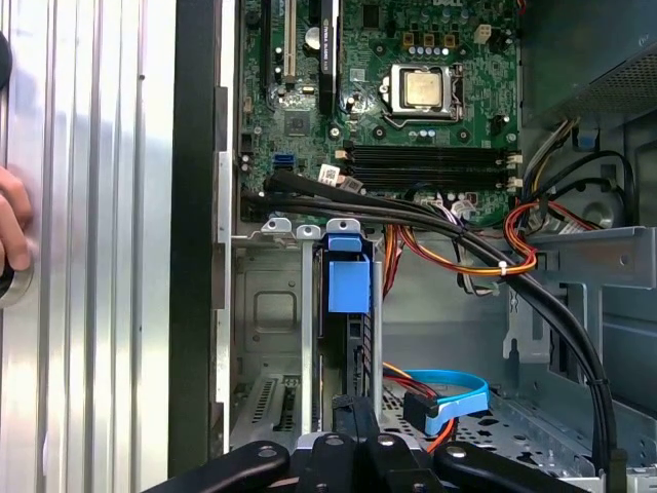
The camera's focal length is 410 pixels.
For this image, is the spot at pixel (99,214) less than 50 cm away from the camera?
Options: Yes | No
Yes
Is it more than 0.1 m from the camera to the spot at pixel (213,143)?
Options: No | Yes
Yes
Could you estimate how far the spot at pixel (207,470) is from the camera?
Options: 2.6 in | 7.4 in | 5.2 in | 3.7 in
3.7 in
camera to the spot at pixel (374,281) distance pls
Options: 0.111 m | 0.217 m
0.217 m
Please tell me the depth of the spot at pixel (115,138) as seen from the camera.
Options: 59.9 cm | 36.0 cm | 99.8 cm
36.0 cm
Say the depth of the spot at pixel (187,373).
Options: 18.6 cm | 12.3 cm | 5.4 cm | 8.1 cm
18.6 cm
